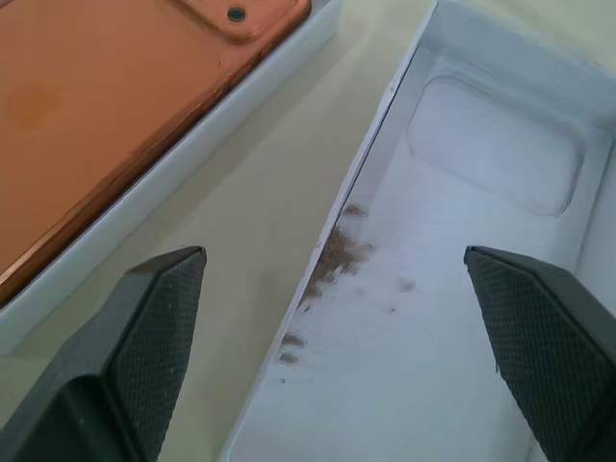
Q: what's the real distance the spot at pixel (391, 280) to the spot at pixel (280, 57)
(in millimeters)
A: Roughly 99 millimeters.
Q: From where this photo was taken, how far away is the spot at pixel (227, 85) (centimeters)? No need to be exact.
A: Around 14 centimeters.
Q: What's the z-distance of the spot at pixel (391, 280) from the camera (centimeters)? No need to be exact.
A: Approximately 15 centimeters.
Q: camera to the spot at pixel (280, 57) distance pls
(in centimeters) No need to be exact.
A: Around 15 centimeters.
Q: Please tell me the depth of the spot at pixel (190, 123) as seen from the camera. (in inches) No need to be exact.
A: I'd say 5 inches.
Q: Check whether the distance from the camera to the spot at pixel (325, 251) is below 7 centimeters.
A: No
